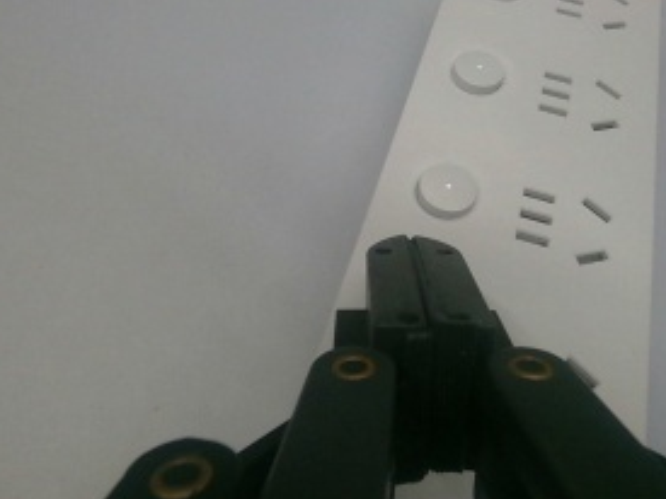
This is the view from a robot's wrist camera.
depth to the power strip at 514,115	14.6 cm
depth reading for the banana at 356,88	Not found
distance from camera to the point at 165,379	13.6 cm
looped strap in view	No
the point at 301,238/the point at 567,257 closer to camera	The point at 567,257
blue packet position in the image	Can't see any blue packet
